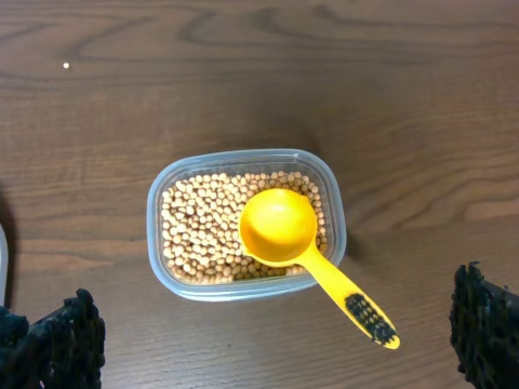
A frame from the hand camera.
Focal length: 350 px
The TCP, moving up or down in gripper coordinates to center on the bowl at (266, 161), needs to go 3.2 centimeters down.
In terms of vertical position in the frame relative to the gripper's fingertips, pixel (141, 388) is further down.
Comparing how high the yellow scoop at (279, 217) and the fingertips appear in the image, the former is higher.
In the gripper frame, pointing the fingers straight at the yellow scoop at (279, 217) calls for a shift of 1.1 centimeters right and 7.1 centimeters down.
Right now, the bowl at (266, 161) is 22.2 centimeters from the gripper tips.
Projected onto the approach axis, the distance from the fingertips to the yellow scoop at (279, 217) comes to 18.9 centimeters.
